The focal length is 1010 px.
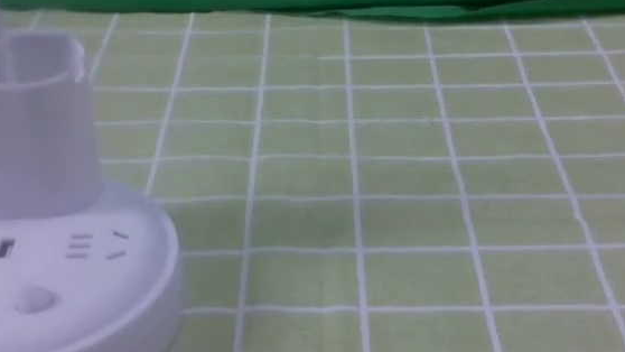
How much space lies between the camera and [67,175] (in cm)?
38.4

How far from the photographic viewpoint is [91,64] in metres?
0.582

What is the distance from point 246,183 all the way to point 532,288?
5.65 inches

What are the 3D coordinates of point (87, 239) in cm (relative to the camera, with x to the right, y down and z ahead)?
(-8.4, 2.4, 37.7)

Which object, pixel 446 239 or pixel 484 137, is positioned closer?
pixel 446 239

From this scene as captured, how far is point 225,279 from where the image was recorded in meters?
0.410

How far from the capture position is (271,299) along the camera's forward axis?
39.9cm

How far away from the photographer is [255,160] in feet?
1.615

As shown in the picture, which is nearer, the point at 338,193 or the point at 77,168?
the point at 77,168

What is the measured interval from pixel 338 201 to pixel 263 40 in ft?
0.593

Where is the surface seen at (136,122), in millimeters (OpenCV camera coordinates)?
(-90, -27, 523)

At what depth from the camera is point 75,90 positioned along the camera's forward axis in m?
0.370

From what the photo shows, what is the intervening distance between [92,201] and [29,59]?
0.058 metres

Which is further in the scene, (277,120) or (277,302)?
(277,120)

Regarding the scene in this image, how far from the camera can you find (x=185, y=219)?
0.448 m

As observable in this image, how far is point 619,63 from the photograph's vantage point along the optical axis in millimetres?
594

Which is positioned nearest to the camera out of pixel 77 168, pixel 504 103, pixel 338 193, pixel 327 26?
pixel 77 168

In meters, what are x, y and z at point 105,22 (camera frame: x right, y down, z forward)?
(-0.127, -0.093, 0.633)

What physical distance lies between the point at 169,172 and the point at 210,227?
0.051m

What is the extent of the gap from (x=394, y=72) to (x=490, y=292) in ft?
0.674

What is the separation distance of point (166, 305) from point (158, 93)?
0.215 m

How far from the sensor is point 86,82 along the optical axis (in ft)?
1.230

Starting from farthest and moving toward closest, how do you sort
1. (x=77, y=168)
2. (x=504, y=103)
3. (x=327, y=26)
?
(x=327, y=26) > (x=504, y=103) > (x=77, y=168)
